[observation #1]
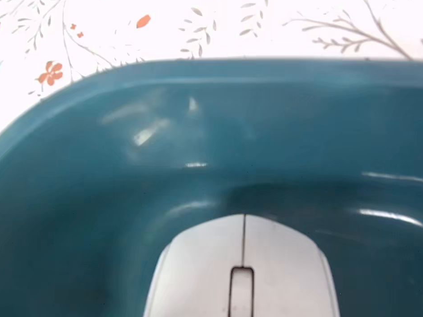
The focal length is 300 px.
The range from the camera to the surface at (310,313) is 8 cm.
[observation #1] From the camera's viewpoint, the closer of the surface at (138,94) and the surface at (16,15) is the surface at (138,94).
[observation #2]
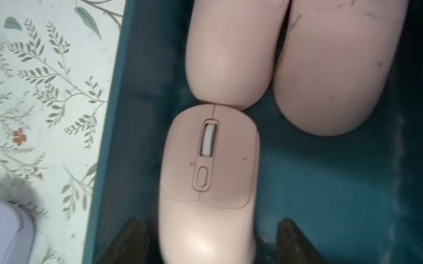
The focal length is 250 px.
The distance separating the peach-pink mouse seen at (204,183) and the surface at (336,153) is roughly 9 cm.
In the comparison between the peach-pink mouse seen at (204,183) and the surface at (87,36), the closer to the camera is the peach-pink mouse seen at (204,183).
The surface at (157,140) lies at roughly 16 cm from the camera.
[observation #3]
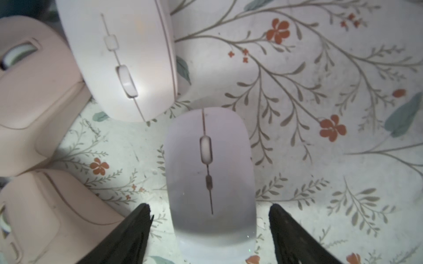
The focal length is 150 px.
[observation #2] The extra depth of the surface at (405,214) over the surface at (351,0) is 3 cm.
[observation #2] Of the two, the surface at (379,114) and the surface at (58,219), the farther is the surface at (58,219).
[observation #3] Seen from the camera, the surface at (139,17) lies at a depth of 8 cm.
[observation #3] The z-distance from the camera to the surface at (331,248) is 12 cm.
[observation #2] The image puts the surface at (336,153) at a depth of 16 cm.
